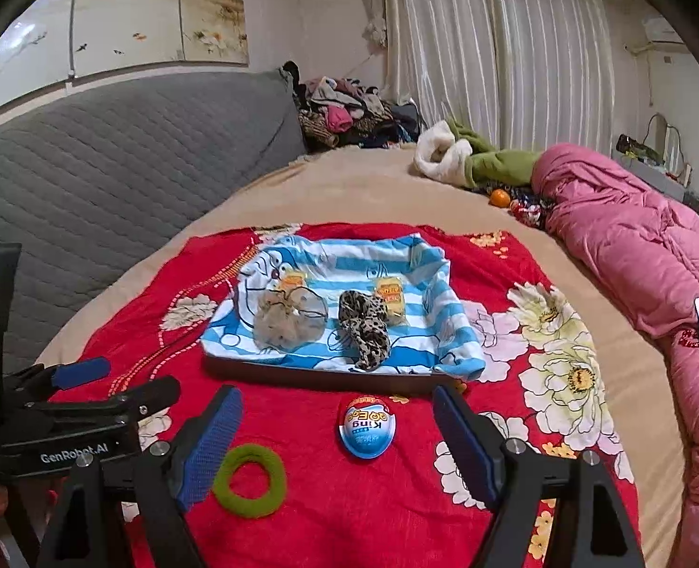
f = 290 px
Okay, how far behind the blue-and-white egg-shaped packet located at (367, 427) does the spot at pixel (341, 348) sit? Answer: 135 mm
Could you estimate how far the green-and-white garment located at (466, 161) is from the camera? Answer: 887 mm
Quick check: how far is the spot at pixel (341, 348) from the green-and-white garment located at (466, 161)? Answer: 836 mm
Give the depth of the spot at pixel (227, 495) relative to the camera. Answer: 189 mm
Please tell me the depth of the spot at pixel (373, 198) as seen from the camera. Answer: 853 mm
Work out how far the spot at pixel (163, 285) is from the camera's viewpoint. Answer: 501 mm
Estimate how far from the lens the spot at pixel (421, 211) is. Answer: 753 mm
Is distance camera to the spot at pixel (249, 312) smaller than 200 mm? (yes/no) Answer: no
